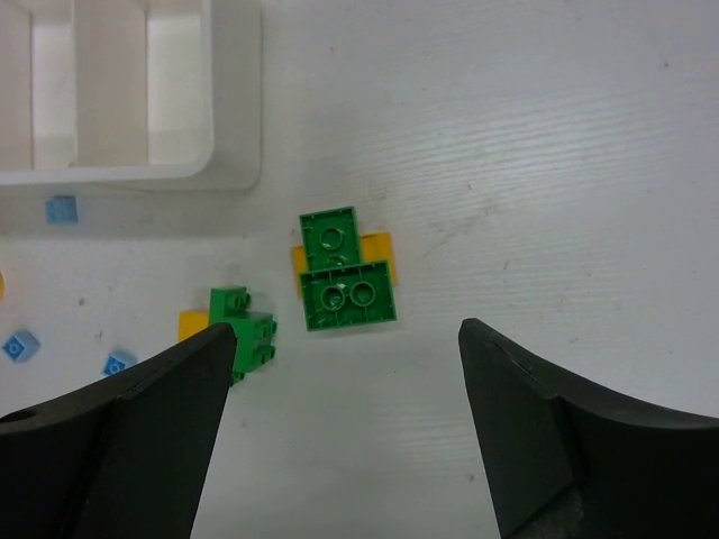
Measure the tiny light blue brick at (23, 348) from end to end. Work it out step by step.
Physical size ≈ 1.9 cm
Edges: (11, 336), (31, 356)
Size in the image = √((31 − 11)² + (356 − 336)²) = 28 px
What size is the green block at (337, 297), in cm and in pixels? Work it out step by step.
Physical size ≈ 4.7 cm
Edges: (303, 302), (392, 290)
Size in the image = √((392 − 303)² + (302 − 290)²) = 90 px
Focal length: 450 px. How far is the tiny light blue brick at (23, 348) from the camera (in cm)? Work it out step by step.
Distance = focal length × physical size ÷ size in the image = 450 × 1.9 ÷ 28 = 30.5 cm
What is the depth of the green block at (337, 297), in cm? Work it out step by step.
Distance = focal length × physical size ÷ size in the image = 450 × 4.7 ÷ 90 = 23.5 cm
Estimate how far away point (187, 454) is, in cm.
10.9
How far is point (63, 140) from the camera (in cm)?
30.1
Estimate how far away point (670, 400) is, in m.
0.258
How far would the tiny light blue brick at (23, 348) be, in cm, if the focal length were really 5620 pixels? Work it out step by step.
Distance = focal length × physical size ÷ size in the image = 5620 × 1.9 ÷ 28 = 381.4 cm
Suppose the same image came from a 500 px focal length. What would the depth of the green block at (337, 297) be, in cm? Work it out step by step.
Distance = focal length × physical size ÷ size in the image = 500 × 4.7 ÷ 90 = 26.1 cm
